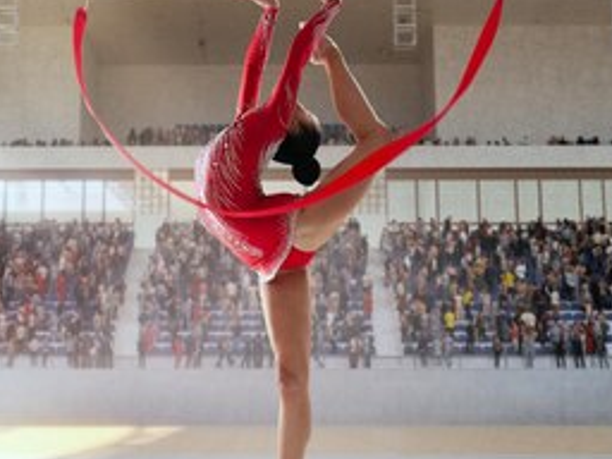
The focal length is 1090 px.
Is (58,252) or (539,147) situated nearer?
(58,252)

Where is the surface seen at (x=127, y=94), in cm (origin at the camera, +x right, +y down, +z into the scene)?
(-543, -412, 3280)

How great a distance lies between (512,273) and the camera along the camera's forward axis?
74.1 feet

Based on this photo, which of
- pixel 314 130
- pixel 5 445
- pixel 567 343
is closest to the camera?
pixel 314 130

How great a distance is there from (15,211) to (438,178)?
1144 cm

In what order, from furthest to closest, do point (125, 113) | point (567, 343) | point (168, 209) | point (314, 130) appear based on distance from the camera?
1. point (125, 113)
2. point (168, 209)
3. point (567, 343)
4. point (314, 130)

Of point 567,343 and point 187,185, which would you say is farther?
point 187,185

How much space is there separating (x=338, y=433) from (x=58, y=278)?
378 inches

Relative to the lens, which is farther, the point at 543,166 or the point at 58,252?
the point at 543,166

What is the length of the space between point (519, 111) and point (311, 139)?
26.4 metres

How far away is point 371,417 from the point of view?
19480 millimetres

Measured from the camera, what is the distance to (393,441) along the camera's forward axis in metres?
12.2

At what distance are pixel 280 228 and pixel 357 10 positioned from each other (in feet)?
81.6

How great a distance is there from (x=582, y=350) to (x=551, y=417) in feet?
4.66

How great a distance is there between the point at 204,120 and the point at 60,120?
5.37 m

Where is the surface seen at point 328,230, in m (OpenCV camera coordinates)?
(0.07, 0.00, 3.54)

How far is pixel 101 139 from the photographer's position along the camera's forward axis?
28.8m

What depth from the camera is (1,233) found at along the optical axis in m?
24.1

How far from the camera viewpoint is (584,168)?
28221 millimetres

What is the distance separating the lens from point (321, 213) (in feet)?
11.5

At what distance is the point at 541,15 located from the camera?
2860 centimetres

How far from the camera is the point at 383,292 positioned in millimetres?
24089

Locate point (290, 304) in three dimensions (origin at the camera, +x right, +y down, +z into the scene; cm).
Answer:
(-5, 25, 361)
